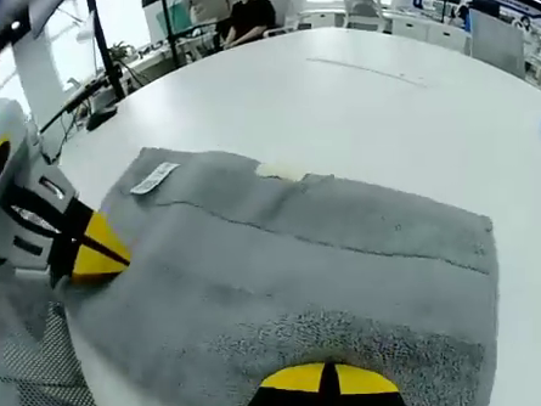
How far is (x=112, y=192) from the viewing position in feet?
0.850

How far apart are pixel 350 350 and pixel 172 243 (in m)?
0.138

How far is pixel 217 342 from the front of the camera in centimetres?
11.8

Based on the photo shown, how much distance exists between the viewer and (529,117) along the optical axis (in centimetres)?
27.4

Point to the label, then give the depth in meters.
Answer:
(153,179), 0.242 meters

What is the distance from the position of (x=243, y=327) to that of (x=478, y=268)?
13.9 cm

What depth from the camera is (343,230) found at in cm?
15.4

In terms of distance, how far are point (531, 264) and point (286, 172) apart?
0.215 metres

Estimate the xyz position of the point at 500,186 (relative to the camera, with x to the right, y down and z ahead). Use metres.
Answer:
(0.209, -0.026, 0.169)

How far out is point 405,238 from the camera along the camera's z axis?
5.43 inches

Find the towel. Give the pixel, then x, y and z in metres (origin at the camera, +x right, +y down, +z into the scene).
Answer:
(303,272), at (0.018, 0.039, 0.138)

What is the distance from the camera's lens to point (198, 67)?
672mm

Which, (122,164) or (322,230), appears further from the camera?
(122,164)

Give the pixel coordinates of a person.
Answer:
(248, 7)

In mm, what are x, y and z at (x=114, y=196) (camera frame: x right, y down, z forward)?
(-177, -14, 251)

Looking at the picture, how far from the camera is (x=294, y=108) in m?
0.316

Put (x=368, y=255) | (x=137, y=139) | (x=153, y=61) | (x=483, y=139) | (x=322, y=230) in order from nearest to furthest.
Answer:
(x=368, y=255), (x=322, y=230), (x=483, y=139), (x=137, y=139), (x=153, y=61)

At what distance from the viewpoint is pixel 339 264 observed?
13.7 cm

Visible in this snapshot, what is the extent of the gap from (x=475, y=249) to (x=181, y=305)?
187 mm

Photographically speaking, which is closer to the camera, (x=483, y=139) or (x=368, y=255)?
(x=368, y=255)
